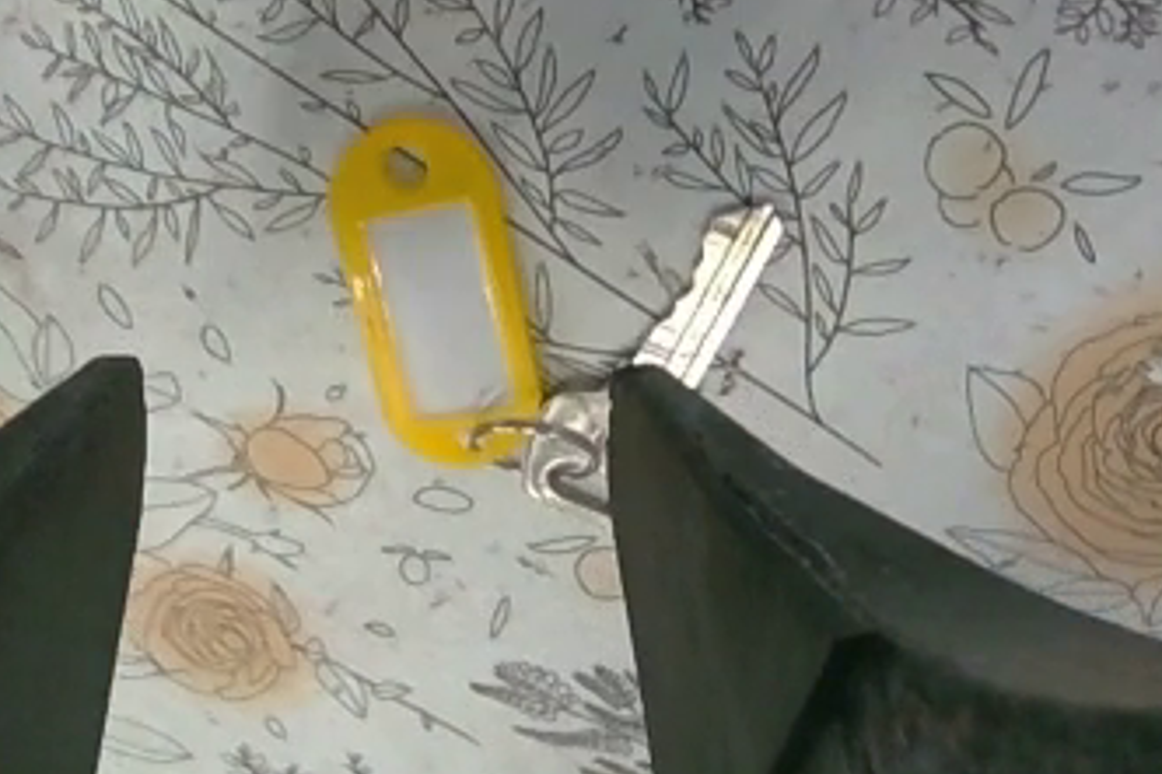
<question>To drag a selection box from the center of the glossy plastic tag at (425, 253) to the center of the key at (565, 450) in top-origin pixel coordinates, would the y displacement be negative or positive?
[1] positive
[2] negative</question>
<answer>1</answer>
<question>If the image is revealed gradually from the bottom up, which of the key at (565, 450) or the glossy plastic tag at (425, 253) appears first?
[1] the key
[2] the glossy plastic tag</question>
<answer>1</answer>
